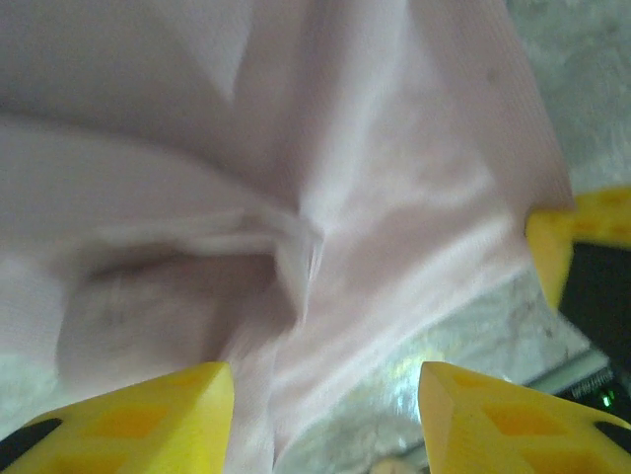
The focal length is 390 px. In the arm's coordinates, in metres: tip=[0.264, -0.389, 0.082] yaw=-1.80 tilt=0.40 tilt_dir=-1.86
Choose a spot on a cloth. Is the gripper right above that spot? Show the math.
Cloth: pixel (367, 143)
Spot straight below the gripper: (258, 259)
Offset right in the image: about 0.042 m
Offset up in the image: about 0.040 m
Image right, in the arm's axes = (cos(yaw), sin(yaw)) = (cos(-1.80), sin(-1.80)) = (-0.227, -0.974)
Image up, in the arm's axes = (-sin(yaw), cos(yaw)) = (0.974, -0.227)
Move = offset right * image right + offset up * image up = 0.042 * (-0.227, -0.974) + 0.040 * (0.974, -0.227) = (0.029, -0.050) m
Target = tip + move = (0.264, -0.389) + (0.029, -0.050) = (0.293, -0.439) m
Length of the move = sqrt(0.029^2 + (-0.050)^2) = 0.058 m
Lined up (within 0.02 m)? 0.058 >= 0.02, so no
